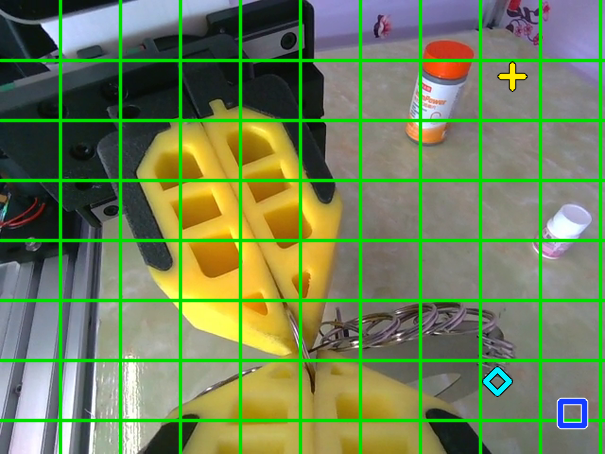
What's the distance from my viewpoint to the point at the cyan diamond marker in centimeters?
28.1 centimetres
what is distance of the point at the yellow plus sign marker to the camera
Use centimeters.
57.4 centimetres
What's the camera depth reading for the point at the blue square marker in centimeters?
26.8 centimetres
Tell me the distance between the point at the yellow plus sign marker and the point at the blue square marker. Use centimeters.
50.0 centimetres
